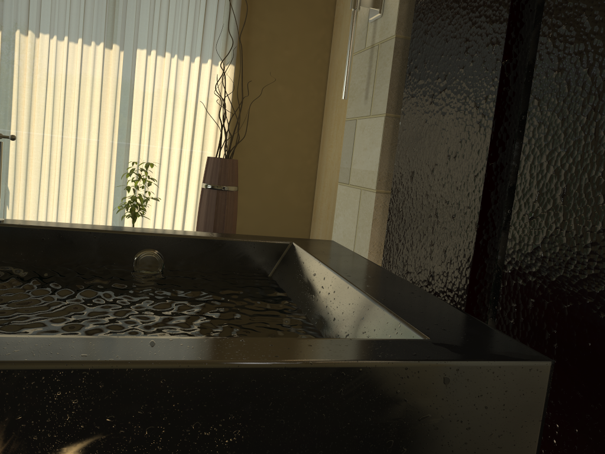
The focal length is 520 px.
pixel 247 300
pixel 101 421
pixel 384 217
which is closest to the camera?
pixel 101 421

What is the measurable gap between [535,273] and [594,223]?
0.67ft

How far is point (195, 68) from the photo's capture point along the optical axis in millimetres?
3634

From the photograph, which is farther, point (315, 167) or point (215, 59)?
point (315, 167)

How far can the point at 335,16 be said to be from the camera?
3844mm

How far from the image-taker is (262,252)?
1.68 m

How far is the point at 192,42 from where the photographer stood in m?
3.59

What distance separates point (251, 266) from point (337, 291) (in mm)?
503

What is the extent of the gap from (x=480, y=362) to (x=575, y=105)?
2.32 feet

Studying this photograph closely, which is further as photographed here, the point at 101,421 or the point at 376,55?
the point at 376,55

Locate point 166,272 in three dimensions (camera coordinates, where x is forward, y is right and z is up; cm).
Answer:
(159, -41, -16)

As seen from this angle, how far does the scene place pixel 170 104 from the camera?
3.62 meters

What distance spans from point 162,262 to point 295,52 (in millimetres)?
2651

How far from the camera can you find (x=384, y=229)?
7.15 feet

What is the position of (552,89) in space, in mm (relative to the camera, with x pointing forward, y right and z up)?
(1251, 596, 309)

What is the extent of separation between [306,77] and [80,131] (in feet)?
5.35

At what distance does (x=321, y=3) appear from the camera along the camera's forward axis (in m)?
3.84

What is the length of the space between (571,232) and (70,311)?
1.12 meters

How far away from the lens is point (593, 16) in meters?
1.15

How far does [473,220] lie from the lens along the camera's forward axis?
1515 millimetres

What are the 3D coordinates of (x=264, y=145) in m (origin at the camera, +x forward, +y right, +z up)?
(3.87, -0.28, 0.54)

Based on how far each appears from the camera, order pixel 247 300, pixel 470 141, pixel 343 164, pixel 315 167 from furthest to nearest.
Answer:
pixel 315 167 > pixel 343 164 > pixel 470 141 > pixel 247 300

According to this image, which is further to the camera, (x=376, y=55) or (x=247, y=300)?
(x=376, y=55)
